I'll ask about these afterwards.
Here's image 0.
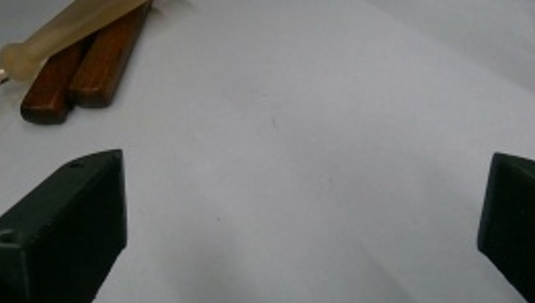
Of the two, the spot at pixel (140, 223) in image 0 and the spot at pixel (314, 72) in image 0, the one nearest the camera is the spot at pixel (140, 223) in image 0.
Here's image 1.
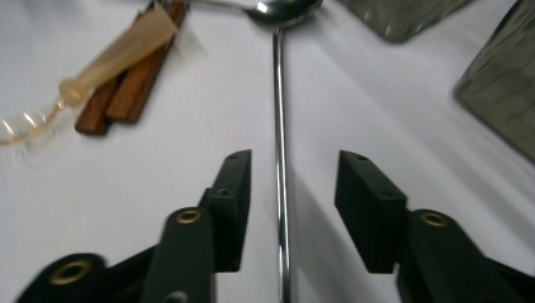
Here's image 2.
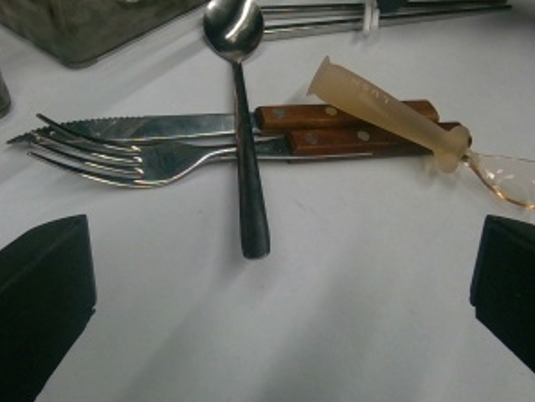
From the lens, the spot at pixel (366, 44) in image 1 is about 0.164 metres away.
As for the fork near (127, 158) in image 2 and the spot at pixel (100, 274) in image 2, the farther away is the fork near (127, 158) in image 2.
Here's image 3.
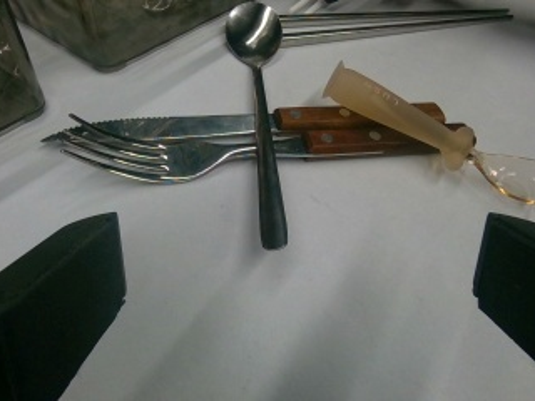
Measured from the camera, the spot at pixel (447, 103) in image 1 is 0.140 metres away.
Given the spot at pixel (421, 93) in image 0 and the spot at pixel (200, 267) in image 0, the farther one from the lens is the spot at pixel (421, 93) in image 0.
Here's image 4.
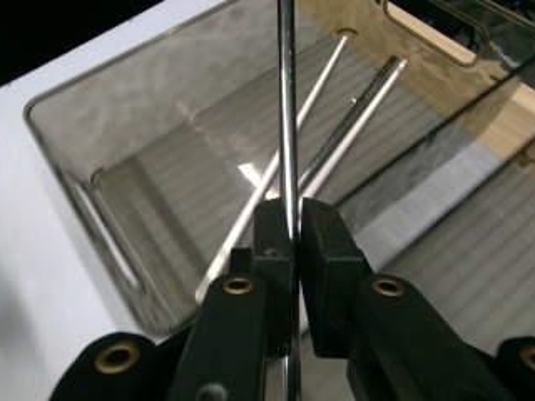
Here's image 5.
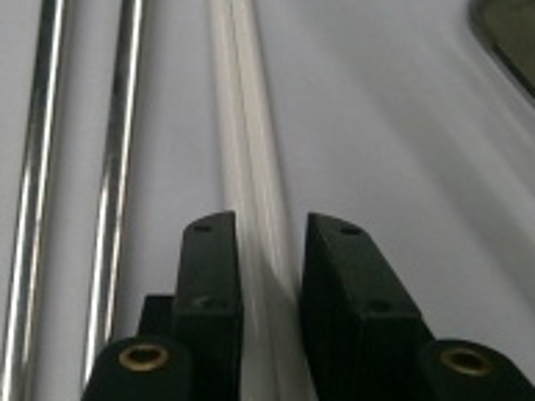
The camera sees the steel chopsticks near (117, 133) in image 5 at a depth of 0.119 metres.
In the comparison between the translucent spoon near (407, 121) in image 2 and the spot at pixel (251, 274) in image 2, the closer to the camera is the spot at pixel (251, 274) in image 2.
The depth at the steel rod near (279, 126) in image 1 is 0.147 metres.
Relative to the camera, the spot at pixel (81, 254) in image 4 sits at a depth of 0.238 metres.
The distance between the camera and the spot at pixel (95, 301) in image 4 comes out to 0.223 metres.
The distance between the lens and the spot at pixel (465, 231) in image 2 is 0.177 metres.
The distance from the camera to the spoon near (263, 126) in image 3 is 0.178 metres.
